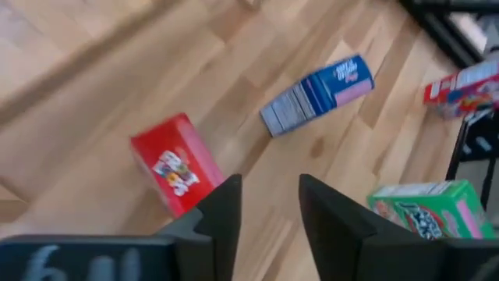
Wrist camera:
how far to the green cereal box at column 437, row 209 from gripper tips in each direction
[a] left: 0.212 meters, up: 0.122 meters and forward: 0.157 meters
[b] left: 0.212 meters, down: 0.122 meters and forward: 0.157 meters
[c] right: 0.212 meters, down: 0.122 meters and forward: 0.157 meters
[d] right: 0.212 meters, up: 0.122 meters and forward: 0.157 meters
c
